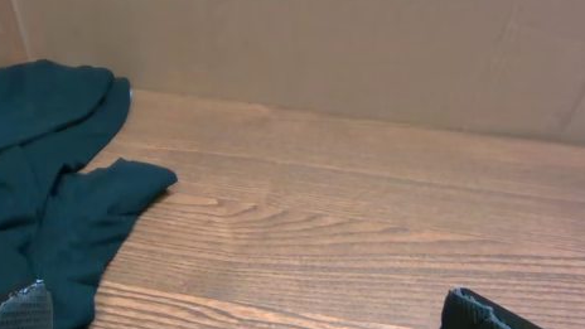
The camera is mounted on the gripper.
Is the camera closer to the point at (458, 247) than to the point at (426, 184)?
1. No 2. Yes
2

How much extra depth does the point at (439, 57) have over the point at (121, 293)?
1. 5.4 inches 2. 11.2 inches 3. 23.0 inches
2

Give me the depth of the point at (549, 46).
1. 10.4 inches 2. 21.9 inches
2

How far back from the lens is the point at (314, 266)?
1. 6.9 inches 2. 13.3 inches
2

How far is it from the point at (549, 46) over to the point at (314, 266)?
1. 28.0 inches 2. 70.7 inches 3. 17.6 inches 4. 44.5 inches
3

